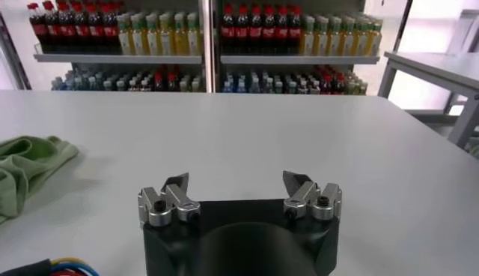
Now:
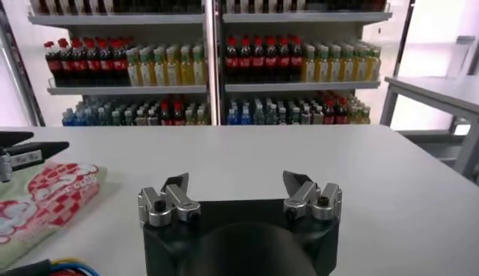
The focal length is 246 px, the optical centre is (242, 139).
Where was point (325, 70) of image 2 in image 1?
[324, 44]
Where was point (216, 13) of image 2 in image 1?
out of view
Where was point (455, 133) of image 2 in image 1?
[449, 113]
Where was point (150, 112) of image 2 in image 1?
[143, 82]
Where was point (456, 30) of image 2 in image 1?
[462, 5]
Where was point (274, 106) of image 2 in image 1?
[270, 80]
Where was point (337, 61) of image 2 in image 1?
[337, 34]
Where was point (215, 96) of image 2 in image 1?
[210, 67]
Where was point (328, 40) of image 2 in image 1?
[329, 11]
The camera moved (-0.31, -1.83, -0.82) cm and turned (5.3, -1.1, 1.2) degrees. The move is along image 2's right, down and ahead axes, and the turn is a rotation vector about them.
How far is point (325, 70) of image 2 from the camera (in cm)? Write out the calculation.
Match in image 1: (324, 44)
Lens distortion: small
Without the rotation = (324, 44) rotated by (-5.3, 1.1, -1.2) degrees = (325, 67)
Parallax in y = 67 − 70 = -3 px, too small to triangulate
Depth ≈ 131.4 cm
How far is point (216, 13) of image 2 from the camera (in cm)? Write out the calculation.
Match in image 1: out of view, so can't triangulate
Depth ≈ 115.5 cm
